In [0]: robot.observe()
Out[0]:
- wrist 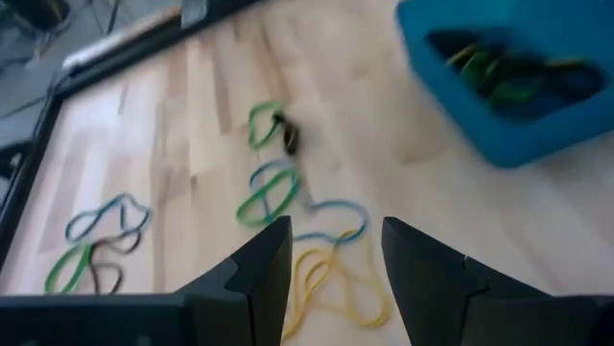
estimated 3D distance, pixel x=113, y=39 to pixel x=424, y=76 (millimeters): 650
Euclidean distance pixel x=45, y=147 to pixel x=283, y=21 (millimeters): 444
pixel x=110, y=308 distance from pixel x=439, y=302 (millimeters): 63
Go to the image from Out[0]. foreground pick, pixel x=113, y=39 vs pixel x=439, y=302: pixel x=439, y=302
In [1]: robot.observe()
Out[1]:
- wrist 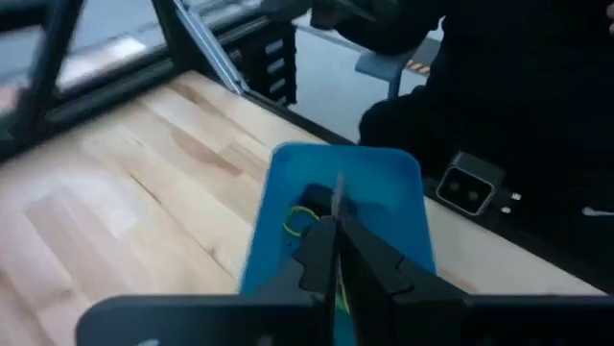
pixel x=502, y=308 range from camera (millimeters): 34
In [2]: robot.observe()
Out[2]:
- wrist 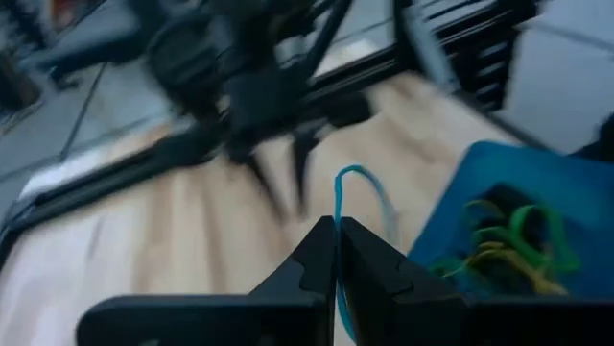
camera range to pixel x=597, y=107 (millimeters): 1439
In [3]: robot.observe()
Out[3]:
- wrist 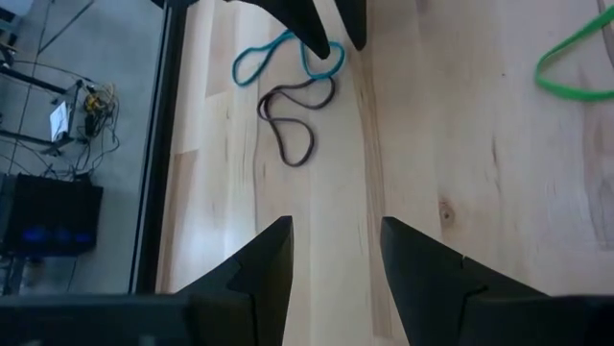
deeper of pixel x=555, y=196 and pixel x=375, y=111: pixel x=375, y=111
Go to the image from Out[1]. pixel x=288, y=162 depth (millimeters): 288
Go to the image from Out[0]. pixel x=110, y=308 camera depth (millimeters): 34
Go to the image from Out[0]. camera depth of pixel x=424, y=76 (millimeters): 305
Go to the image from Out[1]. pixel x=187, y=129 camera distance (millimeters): 394
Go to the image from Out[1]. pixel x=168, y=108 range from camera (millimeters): 422
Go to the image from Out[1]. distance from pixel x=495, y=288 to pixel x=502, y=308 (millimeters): 277
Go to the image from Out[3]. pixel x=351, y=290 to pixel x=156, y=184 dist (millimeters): 238
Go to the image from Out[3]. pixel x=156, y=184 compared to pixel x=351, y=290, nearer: pixel x=351, y=290
